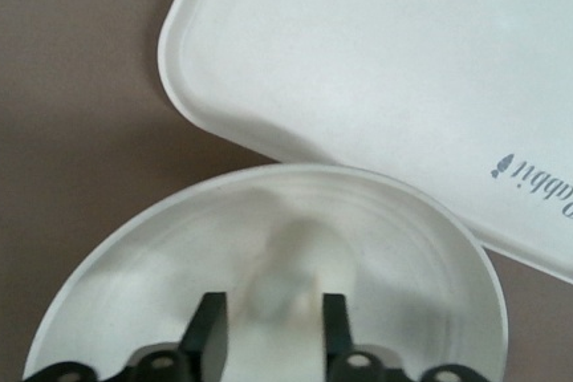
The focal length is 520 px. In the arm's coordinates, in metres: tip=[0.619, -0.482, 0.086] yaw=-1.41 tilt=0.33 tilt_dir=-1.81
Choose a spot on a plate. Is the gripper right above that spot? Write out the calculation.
Plate: at (276, 236)
Going straight down, the gripper lands at: (242, 275)
Offset right in the image ≈ 0.015 m
Offset up in the image ≈ 0.016 m
Image right, in the arm's axes = (cos(yaw), sin(yaw)) = (cos(-1.41), sin(-1.41)) = (0.160, -0.987)
Image up, in the arm's axes = (-sin(yaw), cos(yaw)) = (0.987, 0.160)
Move = offset right * image right + offset up * image up = 0.015 * (0.160, -0.987) + 0.016 * (0.987, 0.160) = (0.018, -0.012) m
Goal = tip + move = (0.619, -0.482) + (0.018, -0.012) = (0.637, -0.494) m
Length of the move = sqrt(0.018^2 + (-0.012)^2) = 0.022 m
Lined up (within 0.02 m)? 0.022 >= 0.02, so no
